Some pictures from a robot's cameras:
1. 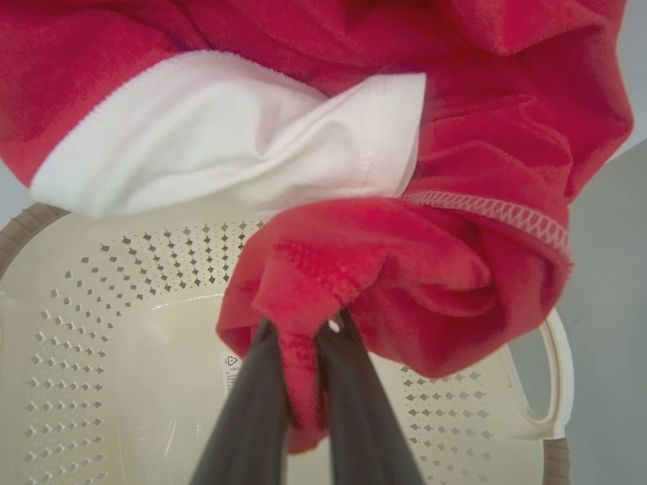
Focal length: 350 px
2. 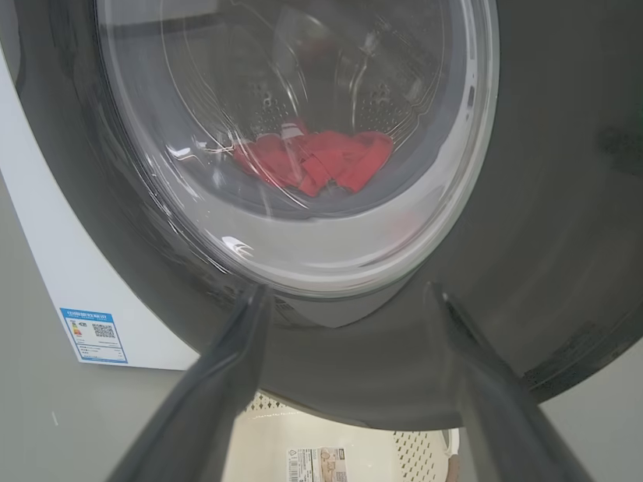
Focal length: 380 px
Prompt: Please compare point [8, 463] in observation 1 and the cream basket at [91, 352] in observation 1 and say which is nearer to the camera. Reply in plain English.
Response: Between the cream basket at [91, 352] in observation 1 and point [8, 463] in observation 1, the nearer to the camera turns out to be point [8, 463] in observation 1.

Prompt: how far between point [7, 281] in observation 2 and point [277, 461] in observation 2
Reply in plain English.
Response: From point [7, 281] in observation 2 to point [277, 461] in observation 2 it is 56.9 centimeters.

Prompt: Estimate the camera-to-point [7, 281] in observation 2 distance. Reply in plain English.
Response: The camera is separated from point [7, 281] in observation 2 by 67.9 centimeters.

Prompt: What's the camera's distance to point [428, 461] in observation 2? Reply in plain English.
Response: The depth of point [428, 461] in observation 2 is 42.2 centimeters.

